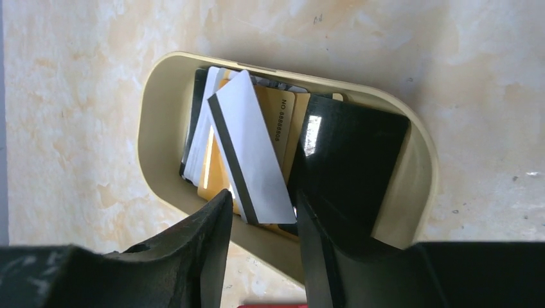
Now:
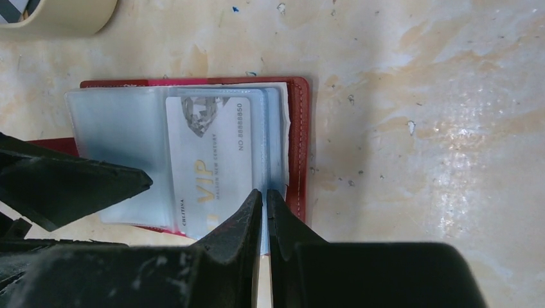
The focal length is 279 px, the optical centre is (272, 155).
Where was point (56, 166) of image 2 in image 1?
moved
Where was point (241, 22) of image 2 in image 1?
out of view
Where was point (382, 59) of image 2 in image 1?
out of view
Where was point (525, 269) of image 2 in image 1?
out of view
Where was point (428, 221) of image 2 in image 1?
out of view
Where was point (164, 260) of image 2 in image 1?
on the gripper
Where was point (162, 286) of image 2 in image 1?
on the gripper
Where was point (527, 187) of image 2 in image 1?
out of view
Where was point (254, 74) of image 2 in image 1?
out of view
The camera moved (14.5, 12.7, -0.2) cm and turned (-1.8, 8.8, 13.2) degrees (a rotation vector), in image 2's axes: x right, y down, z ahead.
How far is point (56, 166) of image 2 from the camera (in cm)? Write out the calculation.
Match in image 1: it moved, so can't triangulate
Estimated depth ~ 15.4 cm
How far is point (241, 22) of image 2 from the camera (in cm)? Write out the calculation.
Match in image 1: out of view, so can't triangulate
Estimated depth ~ 14.6 cm
